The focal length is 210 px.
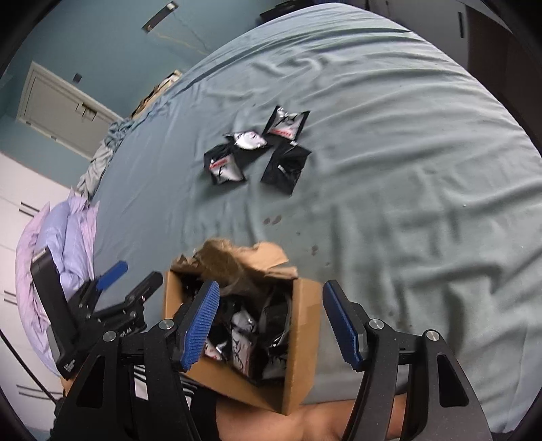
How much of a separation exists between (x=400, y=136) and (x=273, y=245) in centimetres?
21.1

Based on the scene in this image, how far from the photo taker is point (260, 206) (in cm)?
28.7

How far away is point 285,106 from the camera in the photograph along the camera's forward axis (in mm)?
320

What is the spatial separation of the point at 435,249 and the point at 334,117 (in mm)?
224

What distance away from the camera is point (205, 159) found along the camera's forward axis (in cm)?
33.7

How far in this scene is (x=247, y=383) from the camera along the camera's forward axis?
7.36 inches

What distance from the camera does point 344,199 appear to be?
0.759 feet

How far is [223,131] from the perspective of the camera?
14.98 inches

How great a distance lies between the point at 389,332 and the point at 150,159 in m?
0.670

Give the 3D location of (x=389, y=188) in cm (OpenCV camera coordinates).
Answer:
(13.3, -4.7, 20.6)

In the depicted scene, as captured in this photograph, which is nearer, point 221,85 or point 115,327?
point 115,327

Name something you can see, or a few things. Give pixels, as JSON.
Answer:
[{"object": "lilac striped pillow", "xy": [61, 231]}]

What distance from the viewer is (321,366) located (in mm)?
194

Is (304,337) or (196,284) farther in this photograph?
(196,284)

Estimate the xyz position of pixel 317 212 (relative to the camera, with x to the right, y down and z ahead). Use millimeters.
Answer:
(55, -21, 245)

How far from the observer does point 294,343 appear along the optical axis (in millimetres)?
145

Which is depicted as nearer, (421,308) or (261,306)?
(421,308)

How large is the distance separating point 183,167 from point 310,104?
0.947 ft
